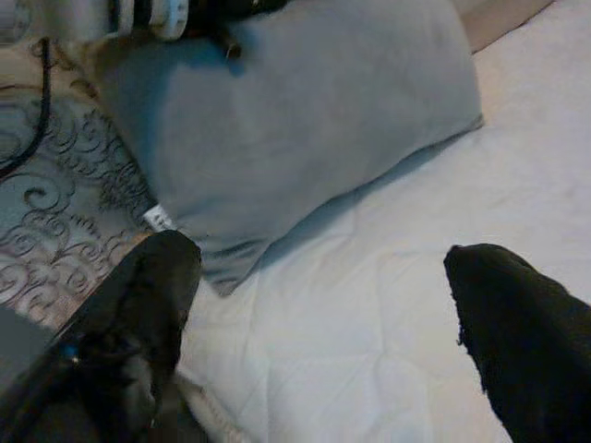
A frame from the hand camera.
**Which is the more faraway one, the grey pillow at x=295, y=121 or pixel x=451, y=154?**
Pixel x=451, y=154.

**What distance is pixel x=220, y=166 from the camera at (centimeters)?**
29.1 centimeters.

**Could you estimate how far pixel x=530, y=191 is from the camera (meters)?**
0.350 meters.

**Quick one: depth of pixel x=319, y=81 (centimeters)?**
31.0 centimeters.

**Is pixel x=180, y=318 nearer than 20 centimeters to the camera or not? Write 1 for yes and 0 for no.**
1

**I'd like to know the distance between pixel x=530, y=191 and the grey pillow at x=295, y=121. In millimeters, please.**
233 millimeters.

